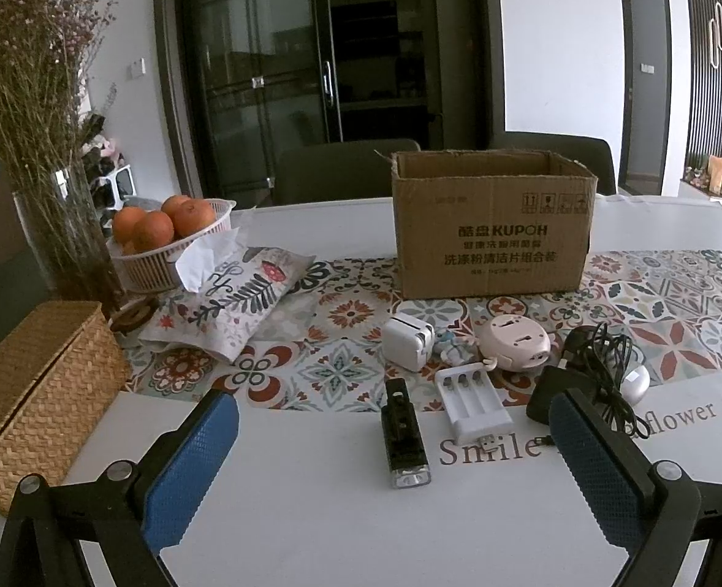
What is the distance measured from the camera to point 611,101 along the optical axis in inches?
49.09

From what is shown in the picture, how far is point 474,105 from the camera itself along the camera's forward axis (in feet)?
5.113

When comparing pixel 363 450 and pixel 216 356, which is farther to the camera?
pixel 216 356

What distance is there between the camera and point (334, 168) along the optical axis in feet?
2.828

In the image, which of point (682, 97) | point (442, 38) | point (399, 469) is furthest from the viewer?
point (682, 97)

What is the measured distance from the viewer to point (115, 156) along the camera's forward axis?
1570mm

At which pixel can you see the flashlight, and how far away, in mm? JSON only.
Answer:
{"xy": [406, 435], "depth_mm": 260}

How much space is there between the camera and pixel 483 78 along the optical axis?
1.395 metres

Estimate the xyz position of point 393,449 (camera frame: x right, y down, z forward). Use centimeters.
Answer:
(2.2, 11.3, 25.6)

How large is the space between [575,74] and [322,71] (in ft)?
3.641

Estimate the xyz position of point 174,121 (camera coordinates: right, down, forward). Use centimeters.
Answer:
(-91.5, -81.2, 152.7)

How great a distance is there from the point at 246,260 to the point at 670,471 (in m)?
0.451

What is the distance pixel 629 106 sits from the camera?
2.749 m

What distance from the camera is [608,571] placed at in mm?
155

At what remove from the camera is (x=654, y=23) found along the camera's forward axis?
1.904m

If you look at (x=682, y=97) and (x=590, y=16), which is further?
(x=682, y=97)

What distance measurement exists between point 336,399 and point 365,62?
1637 millimetres

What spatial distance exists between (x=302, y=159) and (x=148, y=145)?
4.176 feet

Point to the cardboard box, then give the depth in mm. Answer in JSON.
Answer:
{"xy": [490, 223], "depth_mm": 377}
